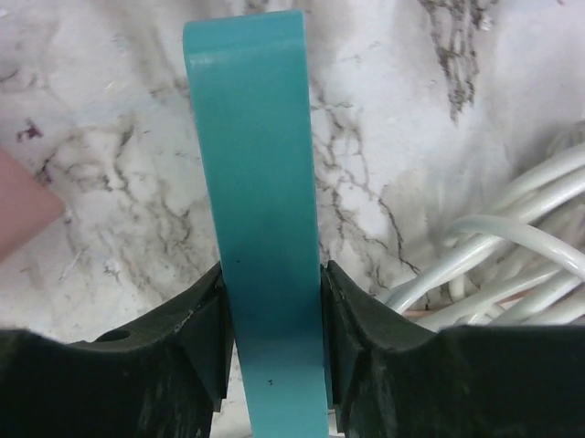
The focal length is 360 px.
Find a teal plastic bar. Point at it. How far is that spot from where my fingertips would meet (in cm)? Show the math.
Where the fingertips would meet: at (281, 268), depth: about 14.9 cm
Teal plastic bar: at (247, 61), depth: about 8.6 cm
Ahead = object depth - fingertip depth = 8.6 - 14.9 = -6.3 cm
Right of the fingertips: about -0.6 cm
Down from the fingertips: about -5.8 cm
Total distance = sqrt(ahead^2 + right^2 + down^2) = sqrt((-6.3)^2 + (-0.6)^2 + (-5.8)^2) = 8.6 cm
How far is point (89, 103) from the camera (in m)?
0.132
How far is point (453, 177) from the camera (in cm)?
16.4
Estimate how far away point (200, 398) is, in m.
0.082
